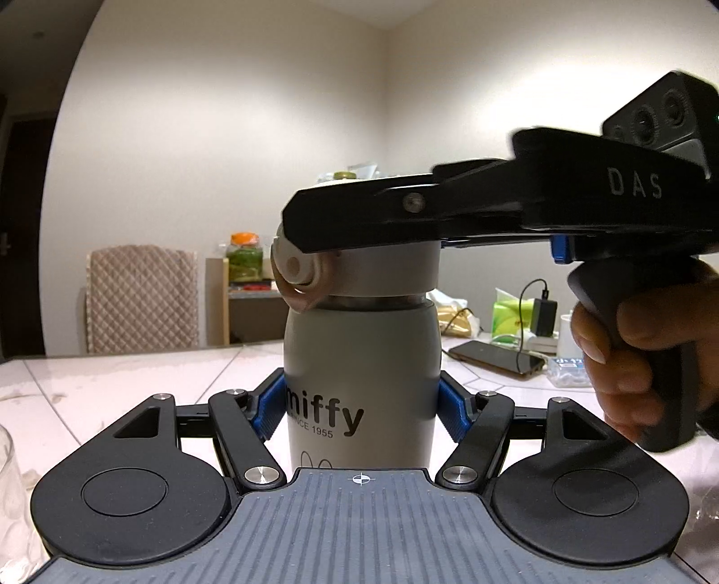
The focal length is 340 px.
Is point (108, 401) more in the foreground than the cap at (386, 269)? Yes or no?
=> No
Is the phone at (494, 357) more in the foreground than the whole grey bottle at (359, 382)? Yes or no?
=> No
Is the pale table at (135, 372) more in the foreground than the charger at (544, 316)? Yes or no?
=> Yes
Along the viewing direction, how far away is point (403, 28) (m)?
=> About 1.505 metres
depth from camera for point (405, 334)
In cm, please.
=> About 11.0 centimetres
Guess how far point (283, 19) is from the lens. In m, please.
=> About 1.253 metres
